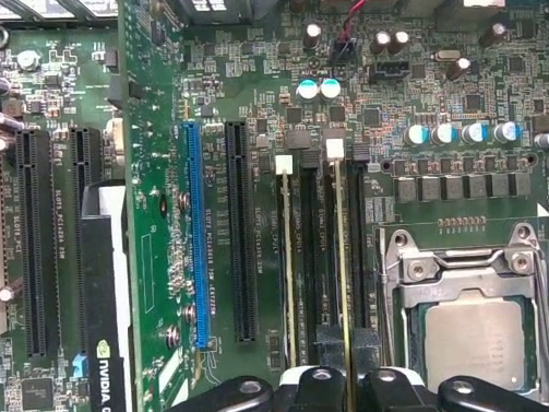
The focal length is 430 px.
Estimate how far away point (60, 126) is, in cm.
17.8
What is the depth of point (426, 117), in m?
0.189
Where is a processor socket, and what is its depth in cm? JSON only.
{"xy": [467, 317], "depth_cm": 18.4}
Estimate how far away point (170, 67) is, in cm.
15.0
